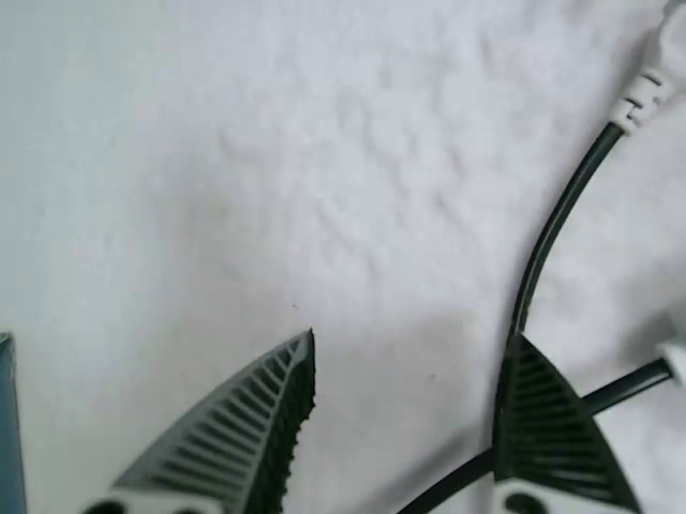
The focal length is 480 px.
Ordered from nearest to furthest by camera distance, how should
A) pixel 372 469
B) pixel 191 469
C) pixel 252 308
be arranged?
pixel 191 469 < pixel 372 469 < pixel 252 308

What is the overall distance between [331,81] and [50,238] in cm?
13.0

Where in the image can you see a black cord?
(545, 248)

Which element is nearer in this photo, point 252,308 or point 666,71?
point 666,71

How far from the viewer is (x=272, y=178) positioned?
0.555 feet

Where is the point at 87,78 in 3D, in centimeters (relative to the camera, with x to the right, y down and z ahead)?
(-10.9, -7.6, 20.6)

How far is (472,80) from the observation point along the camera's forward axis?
152mm

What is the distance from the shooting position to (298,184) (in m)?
0.166

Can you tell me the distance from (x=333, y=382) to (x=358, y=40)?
0.115 metres

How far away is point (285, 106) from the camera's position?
17.2 centimetres

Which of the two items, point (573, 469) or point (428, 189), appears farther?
point (428, 189)

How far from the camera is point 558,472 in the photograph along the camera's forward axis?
0.084 metres

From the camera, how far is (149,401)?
0.171 m

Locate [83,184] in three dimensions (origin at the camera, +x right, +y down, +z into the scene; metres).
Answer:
(-0.106, -0.030, 0.197)

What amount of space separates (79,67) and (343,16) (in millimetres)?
119

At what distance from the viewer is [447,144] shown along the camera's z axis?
0.151 m

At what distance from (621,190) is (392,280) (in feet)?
0.223

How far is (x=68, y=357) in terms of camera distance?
0.185 m
